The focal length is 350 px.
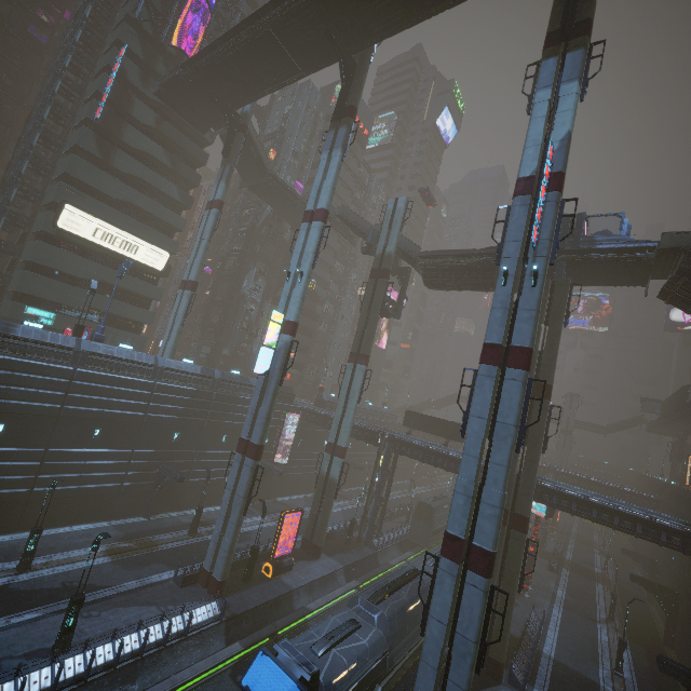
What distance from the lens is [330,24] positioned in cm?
2550

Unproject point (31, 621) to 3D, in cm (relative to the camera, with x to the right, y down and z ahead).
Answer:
(-1601, 1408, 1764)

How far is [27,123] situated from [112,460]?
39.9m

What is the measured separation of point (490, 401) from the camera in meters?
16.2

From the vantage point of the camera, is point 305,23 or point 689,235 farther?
point 305,23

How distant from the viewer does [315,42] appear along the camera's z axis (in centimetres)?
2739

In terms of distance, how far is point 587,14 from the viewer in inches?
719

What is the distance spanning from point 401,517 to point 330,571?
2201 cm

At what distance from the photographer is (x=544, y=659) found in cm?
2533

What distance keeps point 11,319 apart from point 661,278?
5614 centimetres

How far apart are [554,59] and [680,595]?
4521cm

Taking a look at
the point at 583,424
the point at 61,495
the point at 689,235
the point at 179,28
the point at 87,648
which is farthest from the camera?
the point at 583,424

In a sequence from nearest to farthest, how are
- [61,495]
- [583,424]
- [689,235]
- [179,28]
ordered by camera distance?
[689,235]
[61,495]
[179,28]
[583,424]

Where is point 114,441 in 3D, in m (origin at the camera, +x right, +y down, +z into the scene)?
(-19.05, 7.89, 28.55)

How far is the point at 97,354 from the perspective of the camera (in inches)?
1069

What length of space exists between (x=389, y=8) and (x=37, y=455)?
1561 inches

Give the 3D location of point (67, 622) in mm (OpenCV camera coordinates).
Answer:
(-13328, 13276, 16562)

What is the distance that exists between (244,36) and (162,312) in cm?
4621

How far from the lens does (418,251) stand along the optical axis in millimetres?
35000

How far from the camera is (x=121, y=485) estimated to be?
29.2 m

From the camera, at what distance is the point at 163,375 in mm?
31281

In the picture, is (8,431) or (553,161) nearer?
(553,161)

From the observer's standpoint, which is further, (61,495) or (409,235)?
(409,235)
